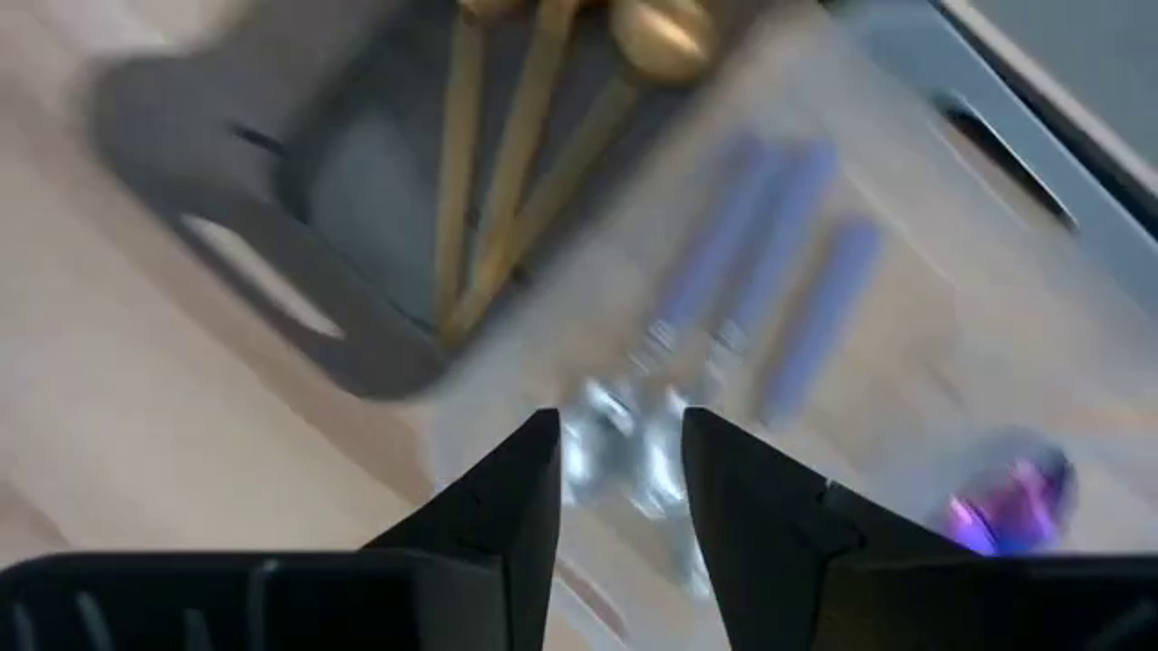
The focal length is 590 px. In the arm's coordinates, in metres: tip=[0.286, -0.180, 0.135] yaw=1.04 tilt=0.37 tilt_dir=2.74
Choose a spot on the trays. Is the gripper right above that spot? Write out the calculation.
Trays: at (617, 474)
Spot straight below the gripper: (617, 373)
Gap right in the picture: about 0.001 m
Gap up in the picture: about -0.041 m
Picture right, in the arm's axes = (cos(yaw), sin(yaw)) = (cos(1.04), sin(1.04)) = (0.506, 0.862)
Picture up, in the arm's axes = (-sin(yaw), cos(yaw)) = (-0.862, 0.506)
Move = gap right * picture right + gap up * picture up = 0.001 * (0.506, 0.862) + (-0.041) * (-0.862, 0.506) = (0.036, -0.020) m
New position = tip + move = (0.286, -0.180) + (0.036, -0.020) = (0.322, -0.200) m
Length of the move = sqrt(0.036^2 + (-0.020)^2) = 0.041 m
Lined up (within 0.02 m)? 0.041 >= 0.02, so no
